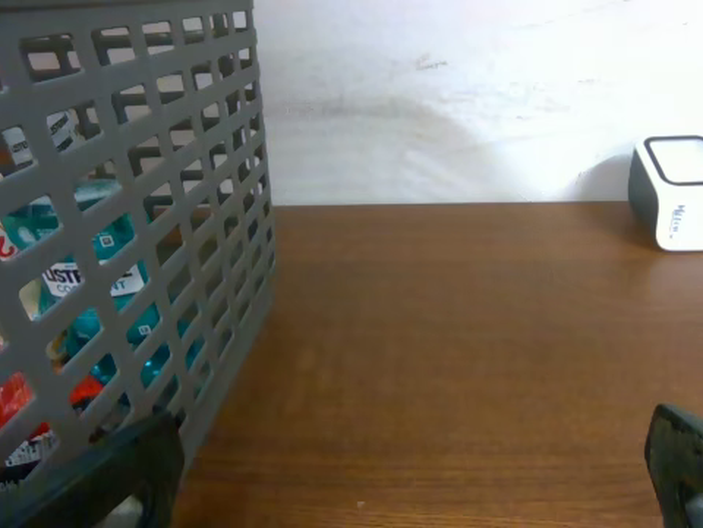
* **the basket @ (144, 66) forward distance from tips along the gripper's pointing direction:** 13.6 centimeters
* **TCP correction for the basket:** left by 11.0 centimeters, then up by 6.0 centimeters
